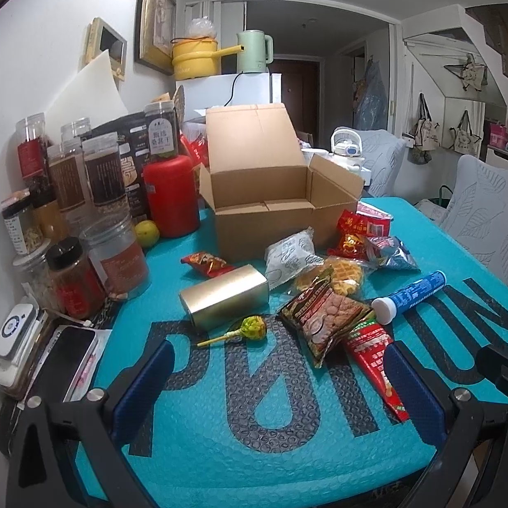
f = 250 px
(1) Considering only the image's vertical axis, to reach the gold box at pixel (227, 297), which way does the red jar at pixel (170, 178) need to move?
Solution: down
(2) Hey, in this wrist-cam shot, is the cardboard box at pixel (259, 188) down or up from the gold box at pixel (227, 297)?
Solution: up
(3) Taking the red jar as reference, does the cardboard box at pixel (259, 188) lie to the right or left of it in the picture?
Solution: right
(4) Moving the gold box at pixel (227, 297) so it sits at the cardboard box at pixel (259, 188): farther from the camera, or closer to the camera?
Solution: farther
